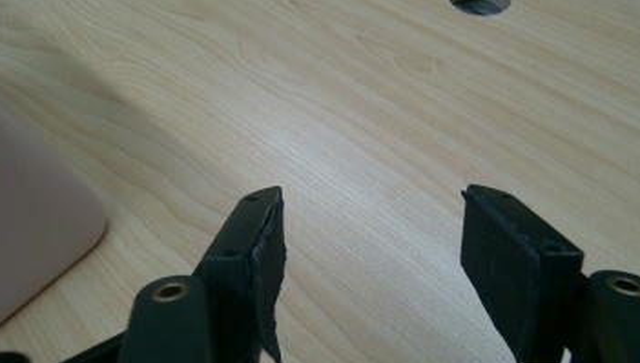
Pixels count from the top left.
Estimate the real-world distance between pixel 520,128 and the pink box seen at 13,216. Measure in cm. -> 27.8 cm
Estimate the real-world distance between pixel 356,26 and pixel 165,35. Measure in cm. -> 15.6 cm
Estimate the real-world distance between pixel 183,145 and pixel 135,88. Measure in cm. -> 7.2 cm
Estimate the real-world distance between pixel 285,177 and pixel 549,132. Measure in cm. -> 16.9 cm
